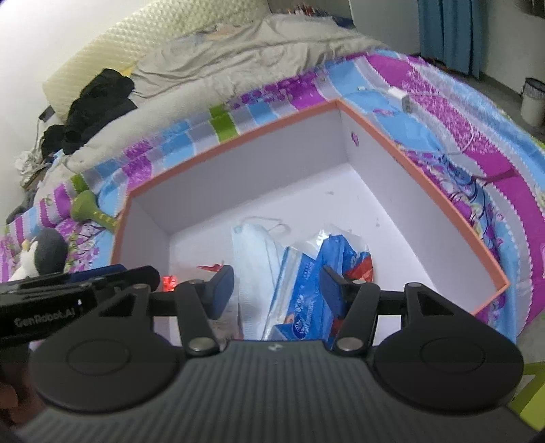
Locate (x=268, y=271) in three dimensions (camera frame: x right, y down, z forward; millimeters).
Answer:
(-9, 63, 264)

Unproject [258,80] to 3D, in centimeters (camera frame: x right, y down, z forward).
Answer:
(-4.8, -34.9, 60.3)

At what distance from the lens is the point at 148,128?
1.891 ft

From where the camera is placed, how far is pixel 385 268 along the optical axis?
0.265 metres

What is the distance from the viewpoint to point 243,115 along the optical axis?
554 millimetres

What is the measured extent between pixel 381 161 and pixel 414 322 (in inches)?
9.20

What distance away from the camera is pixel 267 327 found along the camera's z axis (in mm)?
226

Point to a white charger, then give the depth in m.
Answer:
[405,100], 0.419 m

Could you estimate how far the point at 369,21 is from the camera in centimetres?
131.7

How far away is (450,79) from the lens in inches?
14.77

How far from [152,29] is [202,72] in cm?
109.4

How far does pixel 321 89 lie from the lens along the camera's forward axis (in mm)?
550

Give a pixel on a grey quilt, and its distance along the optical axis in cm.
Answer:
[238, 58], 70.9 cm

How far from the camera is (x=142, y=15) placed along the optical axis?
1.148 metres

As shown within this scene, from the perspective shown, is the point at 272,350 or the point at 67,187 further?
the point at 67,187

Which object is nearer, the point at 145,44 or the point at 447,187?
the point at 447,187

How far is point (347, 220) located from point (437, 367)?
286 mm

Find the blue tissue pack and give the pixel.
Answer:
(306, 282)

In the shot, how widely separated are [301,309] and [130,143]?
24.25 inches

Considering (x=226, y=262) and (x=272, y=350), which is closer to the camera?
(x=272, y=350)

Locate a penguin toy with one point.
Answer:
[41,252]

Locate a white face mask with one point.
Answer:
[255,252]
